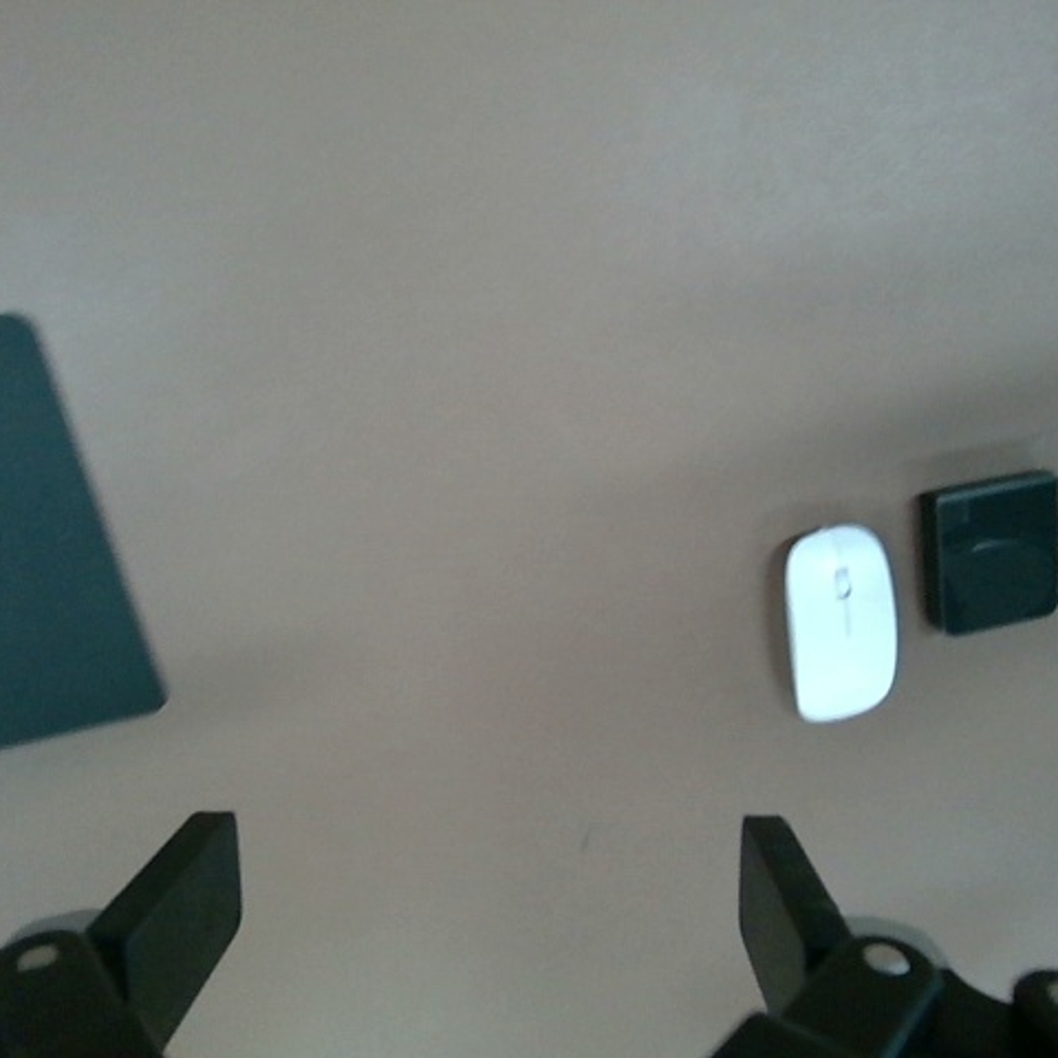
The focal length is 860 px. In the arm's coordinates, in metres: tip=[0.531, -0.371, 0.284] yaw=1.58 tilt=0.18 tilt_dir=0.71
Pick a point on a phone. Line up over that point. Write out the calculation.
Phone: at (992, 549)
Spot straight below the gripper: (455, 533)
Offset right in the image ~ 0.294 m
Offset up in the image ~ -0.020 m
Image right, in the arm's axes = (cos(yaw), sin(yaw)) = (cos(1.58), sin(1.58)) = (-0.009, 1.000)
Image up, in the arm's axes = (-sin(yaw), cos(yaw)) = (-1.000, -0.009)
Move = offset right * image right + offset up * image up = 0.294 * (-0.009, 1.000) + (-0.020) * (-1.000, -0.009) = (0.017, 0.294) m
Goal = tip + move = (0.531, -0.371) + (0.017, 0.294) = (0.548, -0.077) m
Length of the move = sqrt(0.017**2 + 0.294**2) = 0.294 m
Lined up before moving (within 0.02 m)? 0.294 >= 0.02, so no
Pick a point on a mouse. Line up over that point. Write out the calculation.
Mouse: at (843, 620)
Spot straight below the gripper: (455, 533)
Offset right in the image ~ 0.205 m
Offset up in the image ~ -0.052 m
Image right, in the arm's axes = (cos(yaw), sin(yaw)) = (cos(1.58), sin(1.58)) = (-0.009, 1.000)
Image up, in the arm's axes = (-sin(yaw), cos(yaw)) = (-1.000, -0.009)
Move = offset right * image right + offset up * image up = 0.205 * (-0.009, 1.000) + (-0.052) * (-1.000, -0.009) = (0.050, 0.205) m
Goal = tip + move = (0.531, -0.371) + (0.050, 0.205) = (0.581, -0.166) m
Length of the move = sqrt(0.050**2 + 0.205**2) = 0.211 m
Lined up before moving (within 0.02 m)? 0.211 >= 0.02, so no
